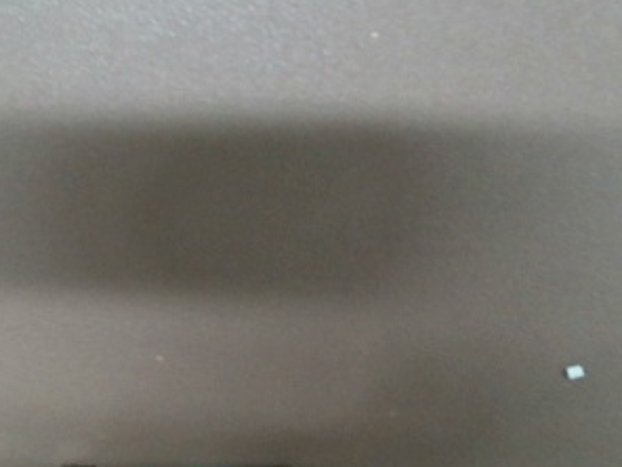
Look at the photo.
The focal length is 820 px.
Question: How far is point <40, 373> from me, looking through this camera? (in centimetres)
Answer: roughly 14.4 centimetres

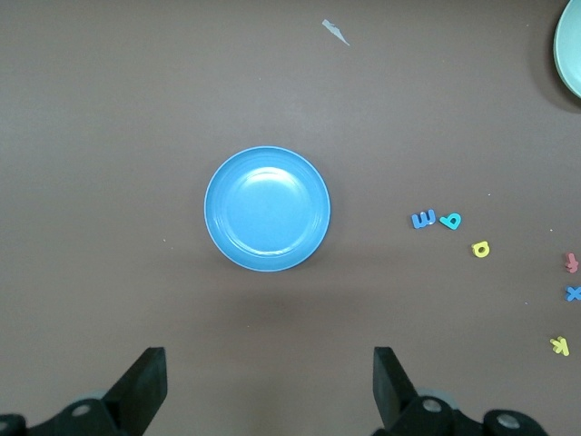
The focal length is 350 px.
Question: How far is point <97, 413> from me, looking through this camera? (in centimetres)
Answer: roughly 10.2 centimetres

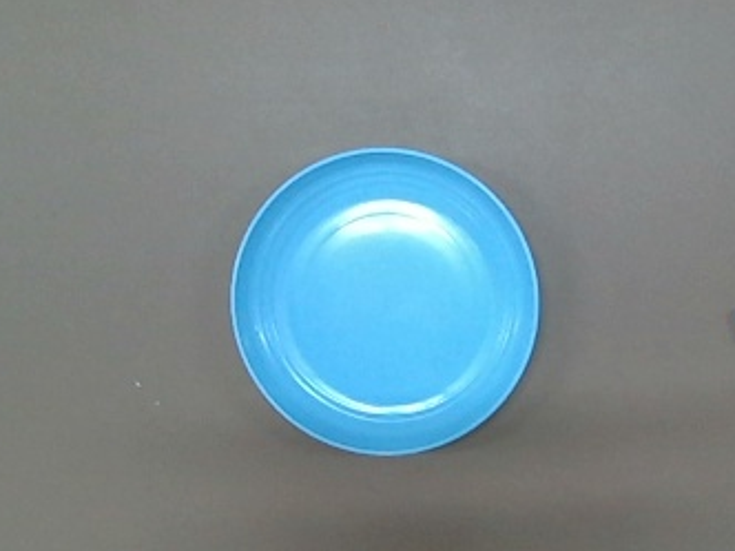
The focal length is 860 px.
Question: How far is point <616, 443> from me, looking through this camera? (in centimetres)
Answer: roughly 56.1 centimetres

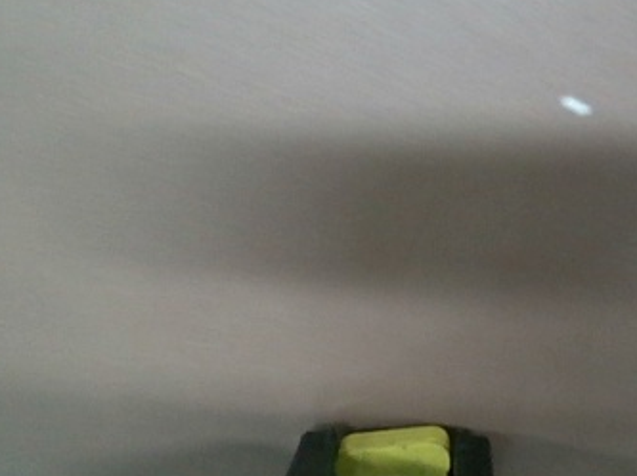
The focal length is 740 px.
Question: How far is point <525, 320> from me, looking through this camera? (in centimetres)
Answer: roughly 14.9 centimetres

